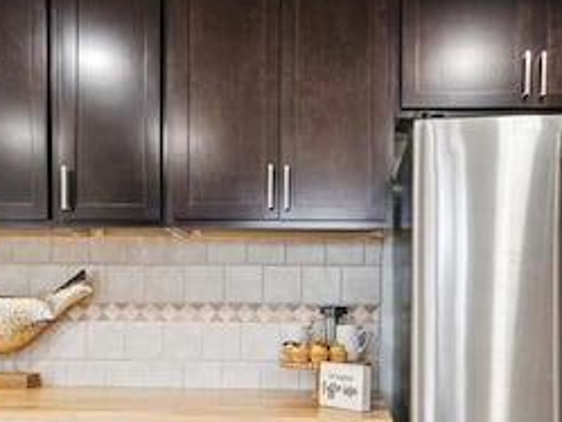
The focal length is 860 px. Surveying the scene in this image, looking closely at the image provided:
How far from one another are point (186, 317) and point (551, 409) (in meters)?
1.60

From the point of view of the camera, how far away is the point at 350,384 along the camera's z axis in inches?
106

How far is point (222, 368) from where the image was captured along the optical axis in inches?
132

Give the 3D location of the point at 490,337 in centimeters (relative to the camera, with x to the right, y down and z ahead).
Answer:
(56, 34, 225)

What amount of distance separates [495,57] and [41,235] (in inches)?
72.1

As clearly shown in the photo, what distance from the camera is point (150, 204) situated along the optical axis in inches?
119

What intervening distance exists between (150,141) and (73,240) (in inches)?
25.4

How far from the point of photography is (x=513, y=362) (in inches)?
88.0

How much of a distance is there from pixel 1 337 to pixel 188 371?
2.32 feet

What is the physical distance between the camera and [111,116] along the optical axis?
308cm

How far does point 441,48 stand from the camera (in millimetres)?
3006

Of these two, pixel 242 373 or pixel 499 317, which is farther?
pixel 242 373

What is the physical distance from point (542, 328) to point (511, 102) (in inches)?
39.4

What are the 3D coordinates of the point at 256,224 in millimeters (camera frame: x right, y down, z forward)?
(-82, 51, 2990)

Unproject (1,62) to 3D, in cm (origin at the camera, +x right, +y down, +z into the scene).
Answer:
(-97, -51, 314)

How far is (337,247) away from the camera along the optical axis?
132 inches

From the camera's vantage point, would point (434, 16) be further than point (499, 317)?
Yes

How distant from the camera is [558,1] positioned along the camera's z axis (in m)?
2.99

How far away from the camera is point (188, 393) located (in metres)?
3.17

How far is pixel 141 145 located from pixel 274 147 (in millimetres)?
462

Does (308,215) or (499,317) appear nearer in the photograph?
(499,317)
